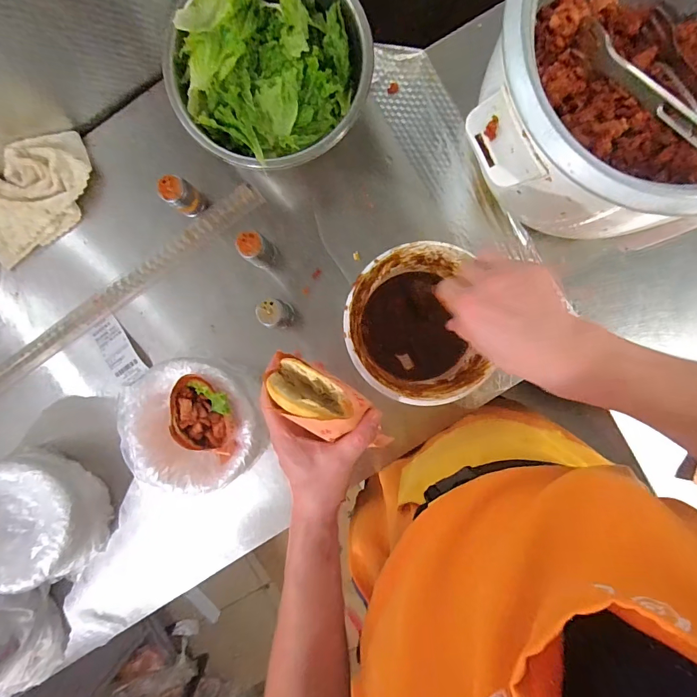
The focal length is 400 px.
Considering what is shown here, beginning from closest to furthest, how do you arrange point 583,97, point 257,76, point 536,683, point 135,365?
point 536,683 < point 583,97 < point 257,76 < point 135,365

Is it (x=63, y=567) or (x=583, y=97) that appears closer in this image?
(x=583, y=97)

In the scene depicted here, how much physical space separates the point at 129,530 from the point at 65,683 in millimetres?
724

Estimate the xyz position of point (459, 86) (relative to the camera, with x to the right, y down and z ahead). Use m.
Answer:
(0.175, -0.413, 0.628)

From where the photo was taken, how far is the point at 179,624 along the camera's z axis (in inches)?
55.70

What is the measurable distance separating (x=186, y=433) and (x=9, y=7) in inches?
20.71

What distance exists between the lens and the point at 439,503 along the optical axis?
360 millimetres

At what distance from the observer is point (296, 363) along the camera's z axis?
1.226 ft

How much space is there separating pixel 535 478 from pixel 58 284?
0.778m

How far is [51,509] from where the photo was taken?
22.33 inches

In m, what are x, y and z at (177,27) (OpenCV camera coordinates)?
(-0.220, -0.411, 0.511)

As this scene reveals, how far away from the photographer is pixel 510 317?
330 millimetres

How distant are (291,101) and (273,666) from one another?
65.8 cm

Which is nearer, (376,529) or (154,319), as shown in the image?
(376,529)

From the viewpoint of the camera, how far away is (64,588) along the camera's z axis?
65.4cm

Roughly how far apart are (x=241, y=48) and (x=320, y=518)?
0.588m

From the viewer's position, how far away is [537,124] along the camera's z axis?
0.363 meters

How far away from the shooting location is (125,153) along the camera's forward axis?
0.621m

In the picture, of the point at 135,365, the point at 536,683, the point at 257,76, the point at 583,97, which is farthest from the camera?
the point at 135,365

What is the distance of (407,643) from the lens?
0.812 feet

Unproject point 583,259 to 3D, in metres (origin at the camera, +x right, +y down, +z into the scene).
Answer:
(0.356, -0.135, 0.606)

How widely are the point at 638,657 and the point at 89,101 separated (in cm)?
85.5
